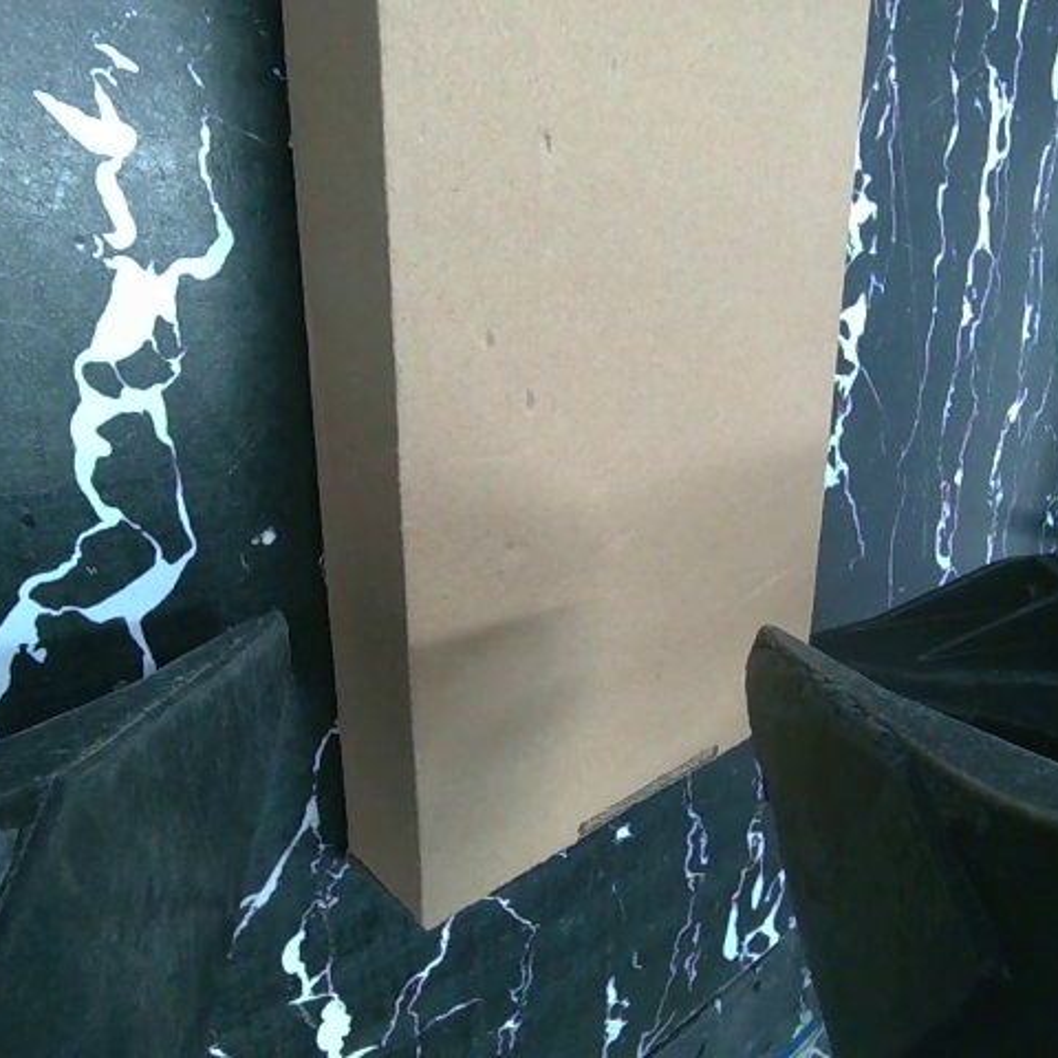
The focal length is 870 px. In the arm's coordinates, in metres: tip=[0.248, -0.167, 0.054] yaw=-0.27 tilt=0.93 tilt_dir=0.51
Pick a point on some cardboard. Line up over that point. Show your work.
Cardboard: pixel (576, 203)
Going straight down, the gripper lands at: (484, 632)
Offset right in the image ≈ 0.019 m
Offset up in the image ≈ 0.073 m
Image right, in the arm's axes = (cos(yaw), sin(yaw)) = (cos(-0.27), sin(-0.27)) = (0.964, -0.267)
Image up, in the arm's axes = (-sin(yaw), cos(yaw)) = (0.267, 0.964)
Move = offset right × image right + offset up × image up = 0.019 × (0.964, -0.267) + 0.073 × (0.267, 0.964) = (0.038, 0.065) m
Goal = tip + move = (0.248, -0.167) + (0.038, 0.065) = (0.286, -0.102) m
Length of the move = √(0.038² + 0.065²) = 0.075 m
Lined up to begin with (within 0.02 m)? 0.075 ≥ 0.02, so no
